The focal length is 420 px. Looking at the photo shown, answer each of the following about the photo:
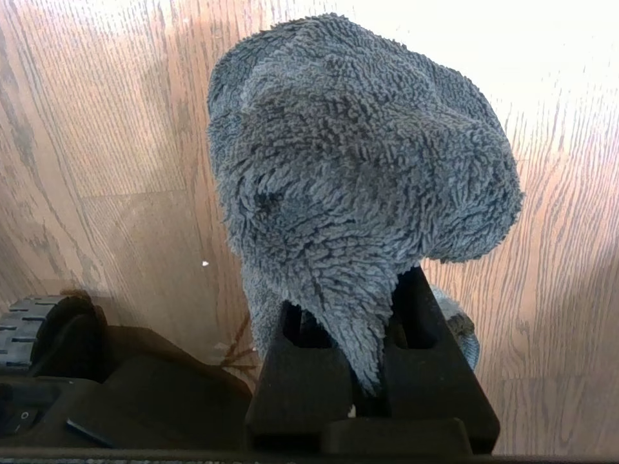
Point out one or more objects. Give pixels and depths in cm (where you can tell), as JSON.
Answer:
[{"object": "dark grey fluffy cloth", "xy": [351, 161]}, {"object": "floor", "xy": [598, 225], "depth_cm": 48.2}]

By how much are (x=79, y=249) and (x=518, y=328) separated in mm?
564

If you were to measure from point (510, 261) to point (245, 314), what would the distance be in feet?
1.103

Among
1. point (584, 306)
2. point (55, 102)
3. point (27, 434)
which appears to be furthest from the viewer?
point (584, 306)

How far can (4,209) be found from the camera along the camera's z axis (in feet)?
1.581

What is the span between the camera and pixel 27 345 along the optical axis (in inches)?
16.72

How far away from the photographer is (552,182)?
46.1 centimetres

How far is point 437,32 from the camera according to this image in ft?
1.307

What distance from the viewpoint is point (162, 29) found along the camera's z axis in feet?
1.311

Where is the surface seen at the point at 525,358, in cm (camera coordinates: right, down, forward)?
(29.7, 17.4, 56.2)

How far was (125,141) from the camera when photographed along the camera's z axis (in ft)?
1.461

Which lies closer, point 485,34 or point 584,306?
point 485,34

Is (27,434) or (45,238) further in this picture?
(45,238)

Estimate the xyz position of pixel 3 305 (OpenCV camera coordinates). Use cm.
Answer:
(-39.9, 9.6, 54.2)

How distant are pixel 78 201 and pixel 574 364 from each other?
2.206ft

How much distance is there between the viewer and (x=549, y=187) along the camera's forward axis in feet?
1.521

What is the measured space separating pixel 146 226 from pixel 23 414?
216mm

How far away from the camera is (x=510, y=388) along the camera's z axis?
1.915 feet
